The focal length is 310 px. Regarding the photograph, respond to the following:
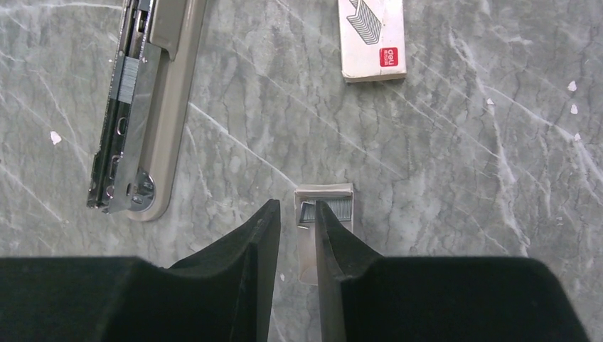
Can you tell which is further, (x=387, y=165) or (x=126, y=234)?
(x=126, y=234)

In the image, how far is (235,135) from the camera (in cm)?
18.3

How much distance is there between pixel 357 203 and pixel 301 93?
0.07 meters

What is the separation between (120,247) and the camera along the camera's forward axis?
209 millimetres

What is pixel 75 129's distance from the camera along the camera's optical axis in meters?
0.21

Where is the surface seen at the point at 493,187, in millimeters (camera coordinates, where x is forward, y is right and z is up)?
(157, 95, -9)

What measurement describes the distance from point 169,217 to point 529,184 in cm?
20.7

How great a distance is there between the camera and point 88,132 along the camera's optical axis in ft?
0.67

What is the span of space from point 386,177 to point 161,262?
15.6 centimetres

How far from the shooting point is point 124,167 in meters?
0.17

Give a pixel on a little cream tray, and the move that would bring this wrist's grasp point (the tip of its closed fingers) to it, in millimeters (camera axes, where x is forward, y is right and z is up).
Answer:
[325, 191], offset (15, 15, 7)

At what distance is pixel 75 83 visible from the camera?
0.20m

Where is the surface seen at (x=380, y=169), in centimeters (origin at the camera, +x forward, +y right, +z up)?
(16.7, 4.0, 0.0)

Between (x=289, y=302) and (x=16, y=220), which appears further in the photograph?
(x=16, y=220)

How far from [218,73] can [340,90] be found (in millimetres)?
73

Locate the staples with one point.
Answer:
[338, 211]

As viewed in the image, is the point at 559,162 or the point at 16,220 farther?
the point at 16,220

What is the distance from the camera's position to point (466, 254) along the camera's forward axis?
0.535 ft

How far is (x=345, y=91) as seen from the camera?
0.546 feet
